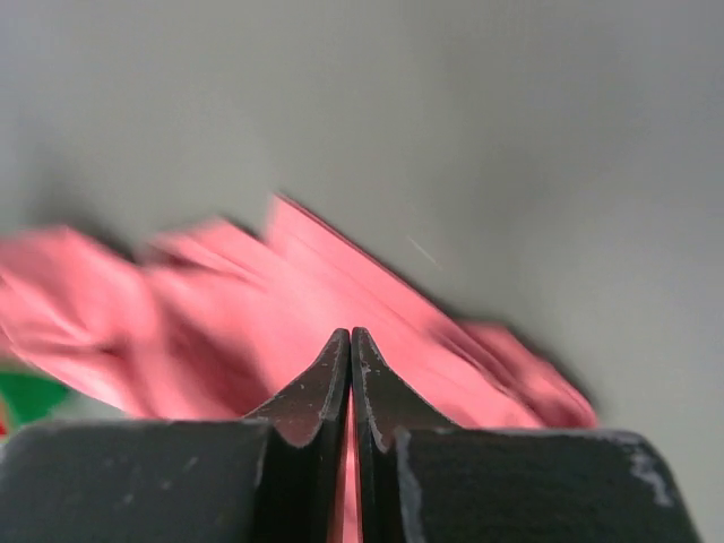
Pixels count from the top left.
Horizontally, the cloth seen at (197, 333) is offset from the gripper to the left.
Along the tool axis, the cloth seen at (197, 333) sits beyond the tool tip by 8.2 centimetres.
